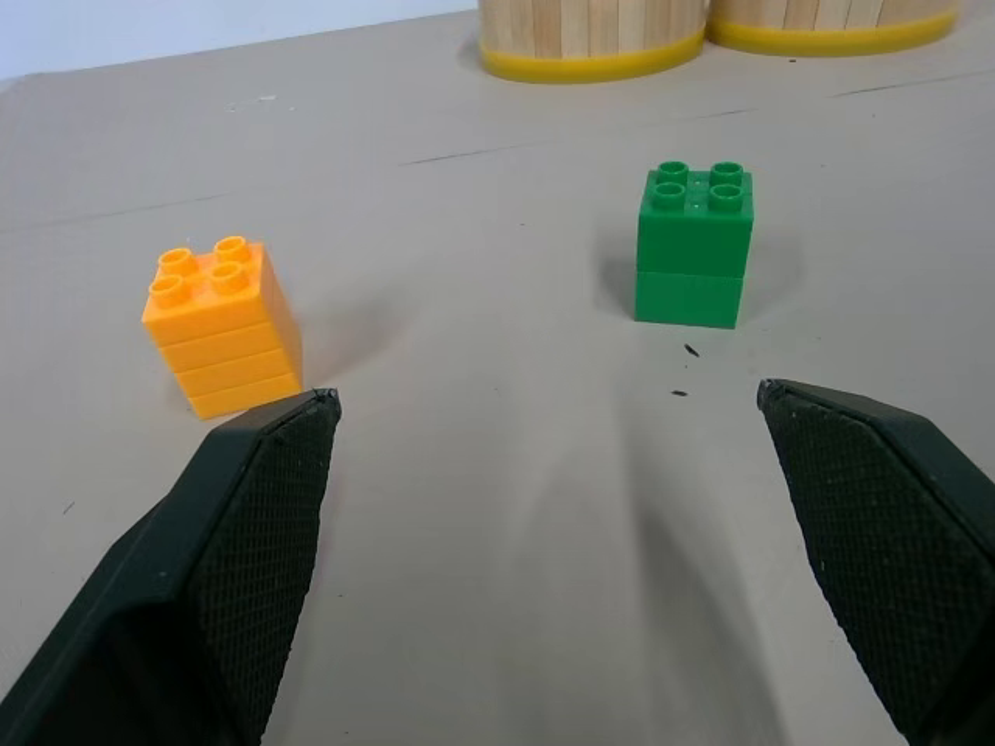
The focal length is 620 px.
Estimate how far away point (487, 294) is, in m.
0.21
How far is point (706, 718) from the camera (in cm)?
10.5
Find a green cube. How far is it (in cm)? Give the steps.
Pixel: (694, 243)
Edges: (686, 325), (700, 171)
Size in pixels = √((700 − 686)² + (325 − 171)²) = 155 px
Actual size ≈ 4.5 cm
Depth = focal length × actual size ÷ size in pixels = 620 × 4.5 ÷ 155 = 18.0 cm
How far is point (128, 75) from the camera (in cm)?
52.1
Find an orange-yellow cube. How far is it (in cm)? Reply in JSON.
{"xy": [219, 327], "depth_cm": 15.9}
